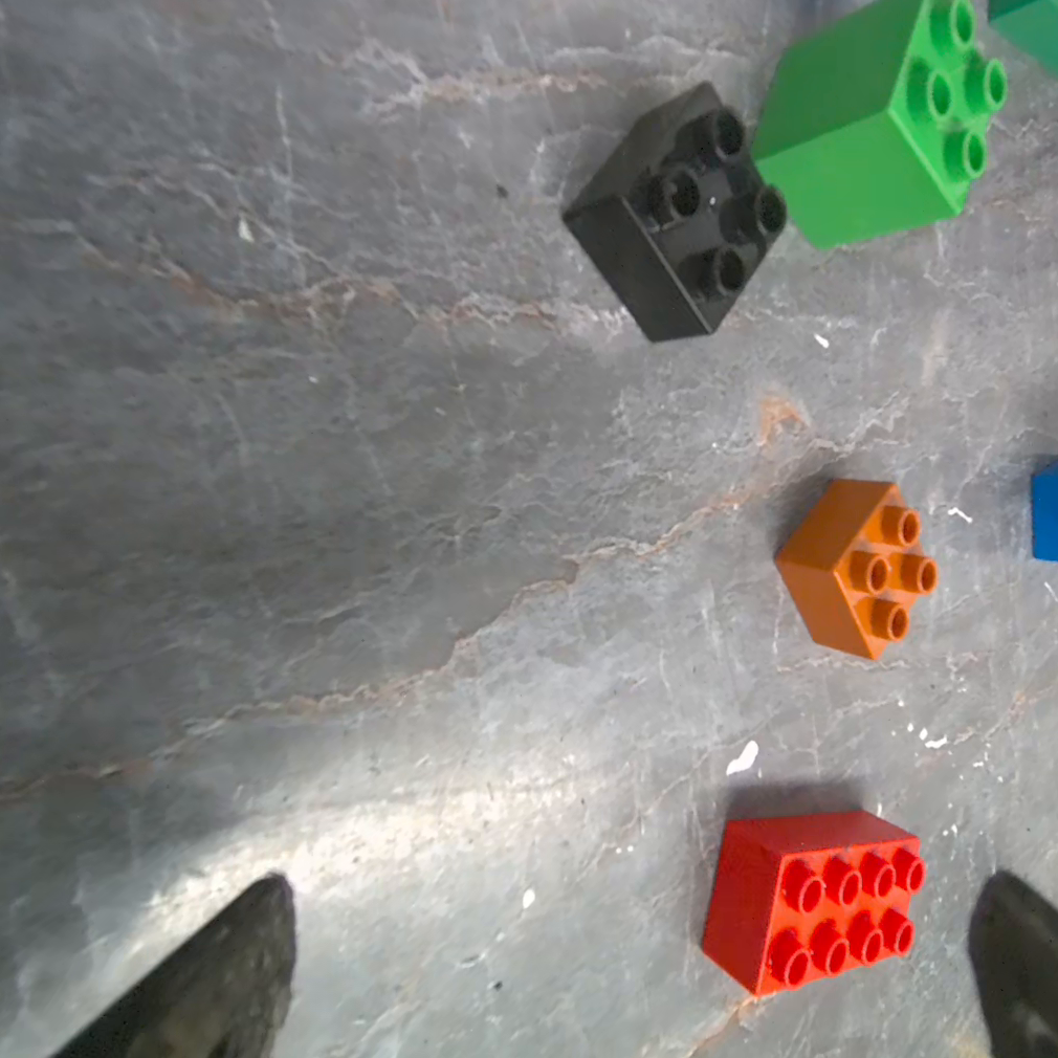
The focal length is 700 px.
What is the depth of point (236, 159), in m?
0.10
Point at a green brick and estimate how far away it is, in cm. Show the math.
Pixel: (889, 92)
Endpoints: (831, 25), (936, 221)
Span in pixels = sqrt((936 - 831)^2 + (221 - 25)^2) = 222 px
True span: about 4.6 cm
Depth = focal length * true span / span in pixels = 700 * 4.6 / 222 = 14.5 cm
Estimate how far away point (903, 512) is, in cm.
17.5
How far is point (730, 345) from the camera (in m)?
0.17
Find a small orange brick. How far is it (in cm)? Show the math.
Pixel: (855, 568)
Endpoints: (812, 635), (907, 507)
Span in pixels = sqrt((907 - 812)^2 + (635 - 507)^2) = 159 px
True span: about 4.0 cm
Depth = focal length * true span / span in pixels = 700 * 4.0 / 159 = 17.6 cm
